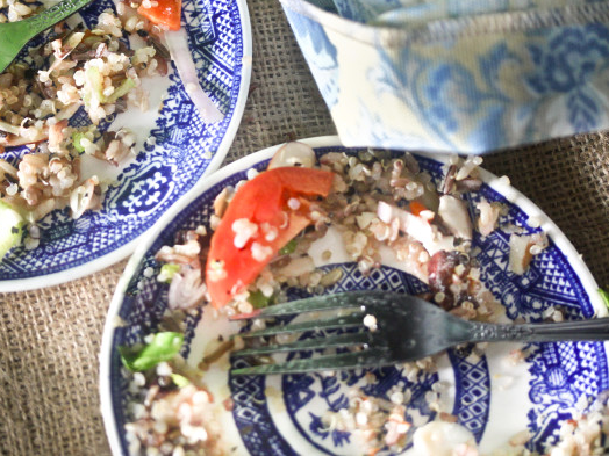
Length of the sliced onion at column 191, row 76?
Answer:
3.4cm.
For a two-finger grasp, how wide is the red tomato wedge at column 263, row 224?
Answer:
About 2.1cm across.
How distant is the red tomato wedge at column 263, row 224 from the chopped green herb at column 152, row 352?
Answer:
The distance is about 5.1cm.
Give an estimate of the overall length of the red tomato wedge at column 263, row 224.
Answer:
It's 4.9cm long.
I'd like to know the width of the fork tine at column 322, row 363.
Answer:
It measures about 0.4cm.
What is the distance between the camera and the chopped green herb at column 152, row 352?
Answer:
Looks like 33.9cm.
How long is the fork tine at column 322, row 363 in actual size?
Answer:
I'd guess 4.8cm.
